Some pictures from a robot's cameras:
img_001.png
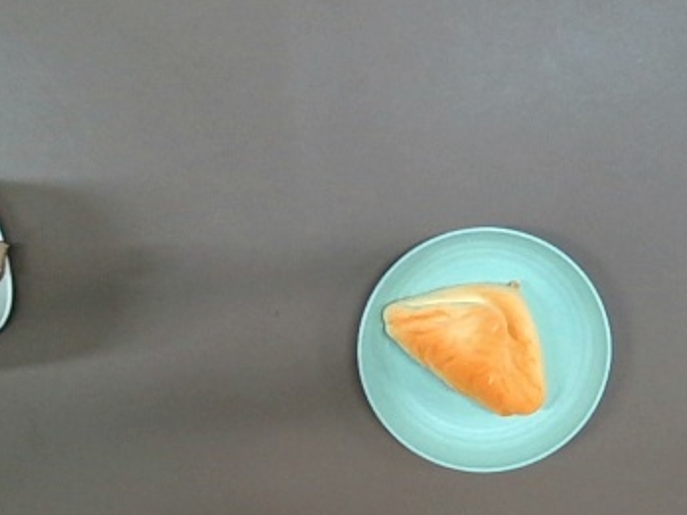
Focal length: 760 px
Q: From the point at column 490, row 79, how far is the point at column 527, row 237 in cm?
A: 12.5 centimetres
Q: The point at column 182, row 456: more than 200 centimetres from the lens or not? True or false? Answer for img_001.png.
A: False
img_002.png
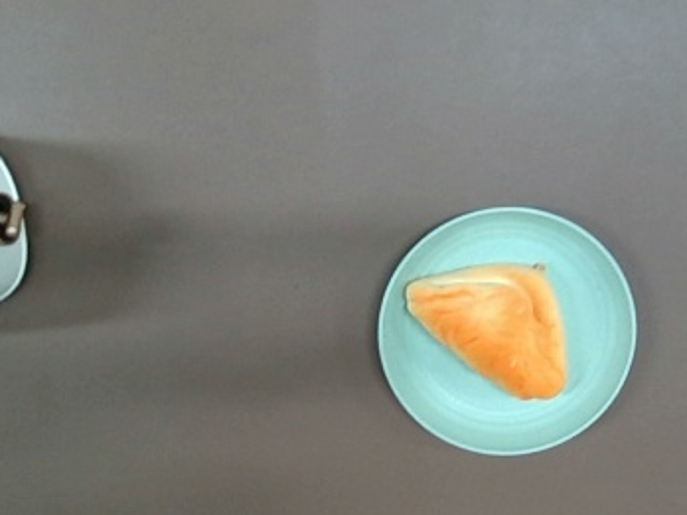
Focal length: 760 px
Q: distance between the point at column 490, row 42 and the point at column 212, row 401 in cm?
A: 36.1 centimetres
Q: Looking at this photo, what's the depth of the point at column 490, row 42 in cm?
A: 55.9 centimetres
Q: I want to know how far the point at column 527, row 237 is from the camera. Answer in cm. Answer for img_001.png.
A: 57.8 centimetres
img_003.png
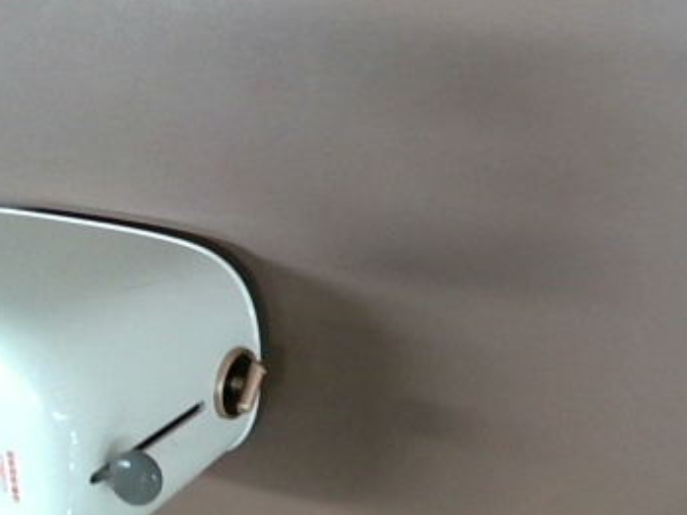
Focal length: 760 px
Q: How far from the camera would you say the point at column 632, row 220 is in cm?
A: 35.6 centimetres
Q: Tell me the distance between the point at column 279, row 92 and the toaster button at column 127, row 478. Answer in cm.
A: 20.9 centimetres
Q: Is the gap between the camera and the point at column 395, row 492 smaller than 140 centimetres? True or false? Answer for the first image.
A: True
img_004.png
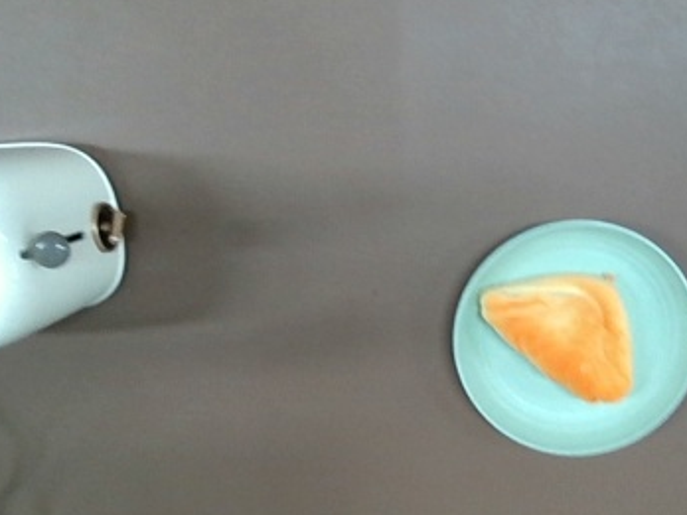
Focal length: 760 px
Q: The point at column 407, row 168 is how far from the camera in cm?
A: 61.1 centimetres
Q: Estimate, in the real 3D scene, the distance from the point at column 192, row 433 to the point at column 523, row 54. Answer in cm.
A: 43.0 centimetres
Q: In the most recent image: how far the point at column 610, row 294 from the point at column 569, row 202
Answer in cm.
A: 8.2 centimetres
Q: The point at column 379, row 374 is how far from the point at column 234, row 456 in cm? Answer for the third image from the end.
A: 14.3 centimetres
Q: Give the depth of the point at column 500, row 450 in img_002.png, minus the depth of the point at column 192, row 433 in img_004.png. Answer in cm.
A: -9.7 centimetres
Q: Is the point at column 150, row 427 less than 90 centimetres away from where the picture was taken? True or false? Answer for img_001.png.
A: True
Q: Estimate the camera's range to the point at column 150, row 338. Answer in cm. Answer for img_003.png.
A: 37.1 centimetres
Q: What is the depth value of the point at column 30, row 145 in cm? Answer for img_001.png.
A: 63.5 centimetres
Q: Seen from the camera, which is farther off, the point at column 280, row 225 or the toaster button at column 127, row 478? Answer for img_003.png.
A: The point at column 280, row 225
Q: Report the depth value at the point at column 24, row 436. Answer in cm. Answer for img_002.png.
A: 67.0 centimetres
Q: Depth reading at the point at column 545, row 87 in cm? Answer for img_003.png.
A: 35.9 centimetres
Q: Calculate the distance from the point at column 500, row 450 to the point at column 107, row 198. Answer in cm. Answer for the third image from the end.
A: 36.7 centimetres
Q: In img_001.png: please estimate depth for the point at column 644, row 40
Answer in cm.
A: 55.6 centimetres
